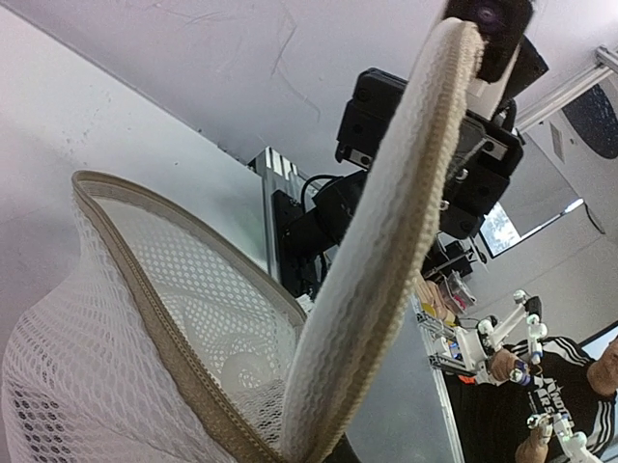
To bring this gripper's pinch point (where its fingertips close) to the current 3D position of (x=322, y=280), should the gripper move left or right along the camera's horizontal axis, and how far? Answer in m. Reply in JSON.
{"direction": "right", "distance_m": 0.032}

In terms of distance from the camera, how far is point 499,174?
0.160 metres

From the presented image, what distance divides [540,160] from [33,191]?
535.6 cm

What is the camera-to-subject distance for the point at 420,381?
0.629 m

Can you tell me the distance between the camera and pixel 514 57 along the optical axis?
0.361ft

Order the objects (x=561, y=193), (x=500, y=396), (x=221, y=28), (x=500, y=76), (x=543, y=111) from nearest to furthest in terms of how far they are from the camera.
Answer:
(x=500, y=76) < (x=221, y=28) < (x=543, y=111) < (x=500, y=396) < (x=561, y=193)

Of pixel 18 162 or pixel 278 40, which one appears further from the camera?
pixel 278 40

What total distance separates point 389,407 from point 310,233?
12.91 inches

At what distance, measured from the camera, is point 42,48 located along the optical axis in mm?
288

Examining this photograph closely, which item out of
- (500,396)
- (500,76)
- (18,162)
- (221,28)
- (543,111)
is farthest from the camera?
(500,396)

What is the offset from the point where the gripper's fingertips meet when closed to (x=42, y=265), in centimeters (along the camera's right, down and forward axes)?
(-20.6, -2.1, 11.4)

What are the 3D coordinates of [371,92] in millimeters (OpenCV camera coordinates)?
(37, -71, 163)

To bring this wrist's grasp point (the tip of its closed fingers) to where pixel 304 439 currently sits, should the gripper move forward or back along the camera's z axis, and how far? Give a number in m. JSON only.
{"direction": "back", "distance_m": 0.028}

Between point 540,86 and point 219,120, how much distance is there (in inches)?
25.02

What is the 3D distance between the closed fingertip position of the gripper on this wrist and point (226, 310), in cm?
16.8

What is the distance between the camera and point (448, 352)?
914mm

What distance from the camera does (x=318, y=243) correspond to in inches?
18.05

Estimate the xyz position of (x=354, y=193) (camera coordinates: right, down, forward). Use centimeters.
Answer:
(6.8, -4.1, 41.1)

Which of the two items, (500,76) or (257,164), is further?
(257,164)

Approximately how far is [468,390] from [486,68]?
48.24 inches

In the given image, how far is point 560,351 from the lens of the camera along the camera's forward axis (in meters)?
0.859

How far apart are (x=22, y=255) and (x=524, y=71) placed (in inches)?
15.52

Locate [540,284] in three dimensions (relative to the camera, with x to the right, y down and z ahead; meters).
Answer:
(3.207, 0.775, 3.574)

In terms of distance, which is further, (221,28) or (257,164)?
(257,164)

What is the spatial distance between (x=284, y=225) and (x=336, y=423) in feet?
1.424

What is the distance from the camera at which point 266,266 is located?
44.3 cm

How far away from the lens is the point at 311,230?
0.456 metres
